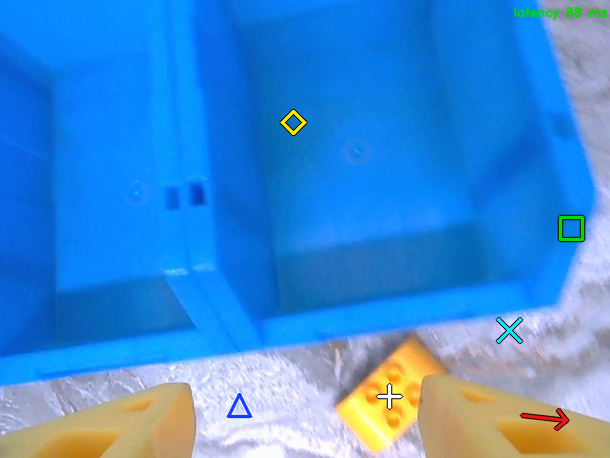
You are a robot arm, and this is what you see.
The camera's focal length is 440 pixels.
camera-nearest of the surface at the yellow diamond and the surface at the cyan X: The surface at the cyan X.
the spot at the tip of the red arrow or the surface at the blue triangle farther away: The surface at the blue triangle.
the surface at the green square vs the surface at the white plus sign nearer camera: The surface at the green square.
